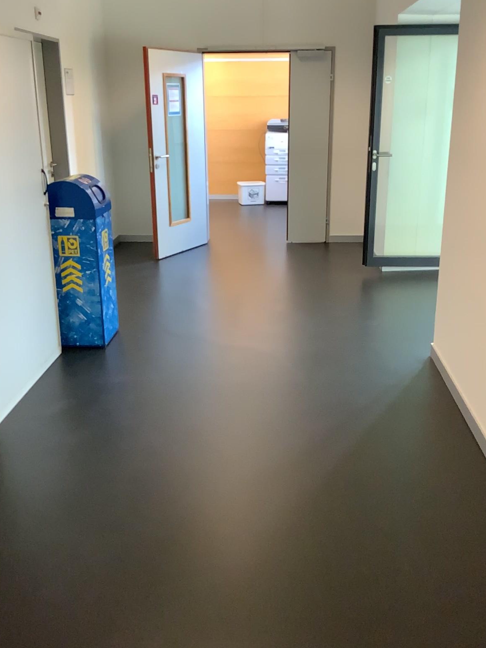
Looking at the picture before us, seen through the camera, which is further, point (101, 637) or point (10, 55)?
point (10, 55)

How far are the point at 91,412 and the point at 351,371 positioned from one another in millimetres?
1493

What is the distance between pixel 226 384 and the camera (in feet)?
12.4

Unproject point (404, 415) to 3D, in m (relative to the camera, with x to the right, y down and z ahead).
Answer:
(0.82, 0.46, 3.37)

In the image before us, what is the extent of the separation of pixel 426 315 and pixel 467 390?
5.58 ft

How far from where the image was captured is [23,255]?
363 centimetres

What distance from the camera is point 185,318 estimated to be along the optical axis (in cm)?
490

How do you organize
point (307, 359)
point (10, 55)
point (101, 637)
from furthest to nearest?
point (307, 359) > point (10, 55) > point (101, 637)

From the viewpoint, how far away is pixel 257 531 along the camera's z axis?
2.51 meters

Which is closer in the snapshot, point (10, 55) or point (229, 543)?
point (229, 543)

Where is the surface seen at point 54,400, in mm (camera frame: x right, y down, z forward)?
(-1016, 408, 3610)

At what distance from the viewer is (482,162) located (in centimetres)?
301

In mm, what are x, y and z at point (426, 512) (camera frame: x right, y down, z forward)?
(713, 731, 2609)

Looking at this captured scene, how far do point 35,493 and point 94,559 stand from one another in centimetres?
53

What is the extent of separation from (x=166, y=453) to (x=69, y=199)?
1.82 m

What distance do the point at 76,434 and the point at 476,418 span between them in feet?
6.18

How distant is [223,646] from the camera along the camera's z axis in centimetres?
200

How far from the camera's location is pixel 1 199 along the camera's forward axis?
3.29 metres

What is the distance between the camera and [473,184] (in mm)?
3155

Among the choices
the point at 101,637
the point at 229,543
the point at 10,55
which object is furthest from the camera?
the point at 10,55

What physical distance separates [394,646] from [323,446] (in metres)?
1.15

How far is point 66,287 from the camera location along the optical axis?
13.7 feet

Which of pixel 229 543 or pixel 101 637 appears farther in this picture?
pixel 229 543
